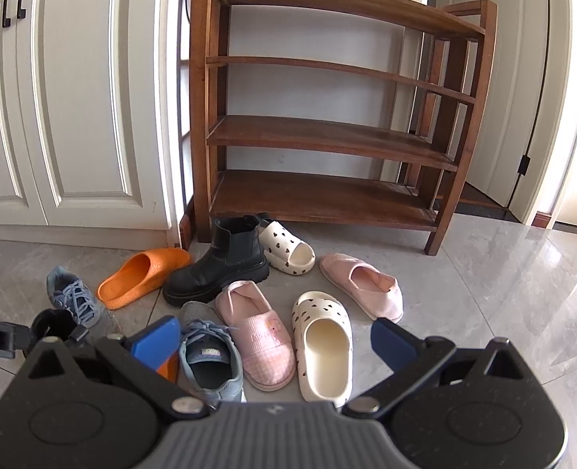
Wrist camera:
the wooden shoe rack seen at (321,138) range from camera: 69.3 cm
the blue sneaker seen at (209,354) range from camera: 40.7 cm
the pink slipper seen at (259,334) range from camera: 47.7 cm
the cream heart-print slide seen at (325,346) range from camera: 49.4 cm
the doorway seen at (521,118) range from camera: 106.7 cm
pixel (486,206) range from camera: 122.3 cm
